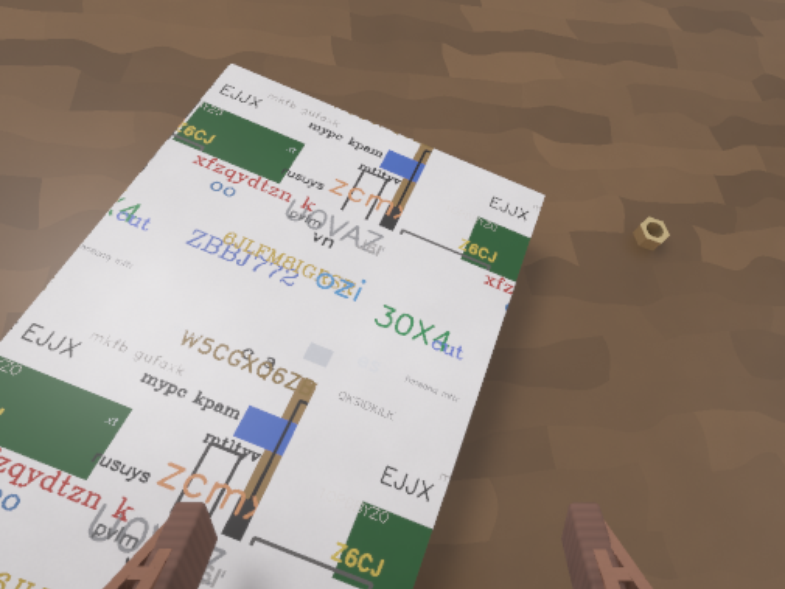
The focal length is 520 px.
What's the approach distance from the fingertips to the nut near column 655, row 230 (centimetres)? 15.8 centimetres
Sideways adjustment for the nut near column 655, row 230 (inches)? right by 4.5 inches
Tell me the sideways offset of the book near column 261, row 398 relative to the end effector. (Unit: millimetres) left by 42 millimetres
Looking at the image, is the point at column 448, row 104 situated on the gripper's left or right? right
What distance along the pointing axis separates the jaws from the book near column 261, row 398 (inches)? 1.8 inches
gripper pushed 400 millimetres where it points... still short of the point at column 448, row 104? nope
